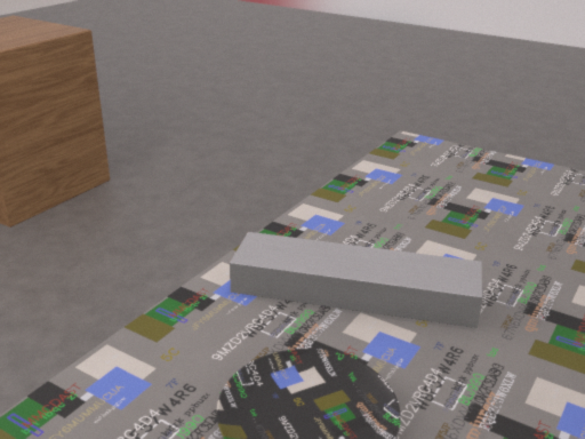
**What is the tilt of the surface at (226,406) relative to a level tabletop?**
About 31°.

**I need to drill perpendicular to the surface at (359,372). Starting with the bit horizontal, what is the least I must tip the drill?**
About 59°.

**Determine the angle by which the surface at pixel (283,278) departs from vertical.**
About 0°.

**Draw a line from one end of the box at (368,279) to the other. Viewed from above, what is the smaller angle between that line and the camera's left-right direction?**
About 13°.

